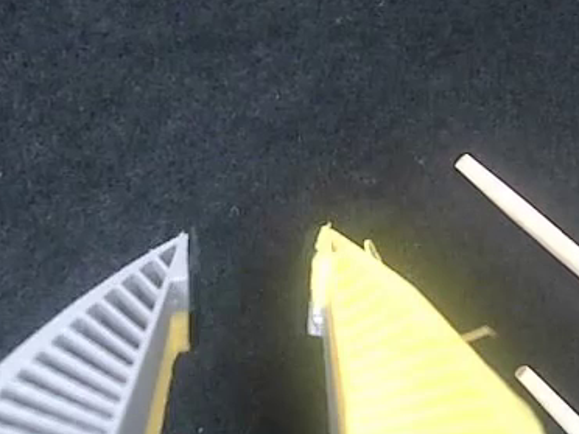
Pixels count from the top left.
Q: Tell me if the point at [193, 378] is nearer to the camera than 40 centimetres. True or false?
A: true
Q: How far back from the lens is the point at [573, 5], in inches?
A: 8
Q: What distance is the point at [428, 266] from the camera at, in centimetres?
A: 17
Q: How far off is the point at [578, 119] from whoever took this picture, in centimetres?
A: 19
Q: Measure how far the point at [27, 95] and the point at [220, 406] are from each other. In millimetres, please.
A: 83
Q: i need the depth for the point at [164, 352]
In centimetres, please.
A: 11
